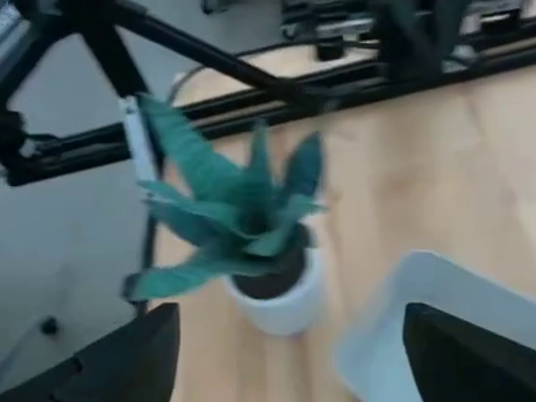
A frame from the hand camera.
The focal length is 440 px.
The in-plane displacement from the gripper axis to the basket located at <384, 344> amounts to 0.121 m right and 0.184 m down.
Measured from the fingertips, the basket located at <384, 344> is 0.346 m away.
